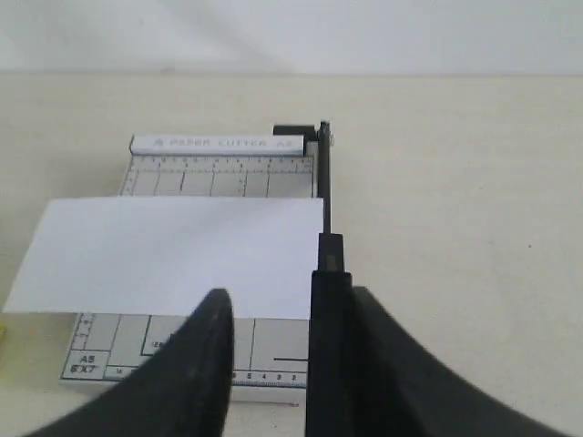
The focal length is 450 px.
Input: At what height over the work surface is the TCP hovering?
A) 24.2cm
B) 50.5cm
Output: A
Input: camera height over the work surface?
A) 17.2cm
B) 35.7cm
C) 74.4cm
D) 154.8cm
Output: B
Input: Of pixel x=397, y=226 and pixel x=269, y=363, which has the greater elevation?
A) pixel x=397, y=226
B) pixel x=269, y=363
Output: B
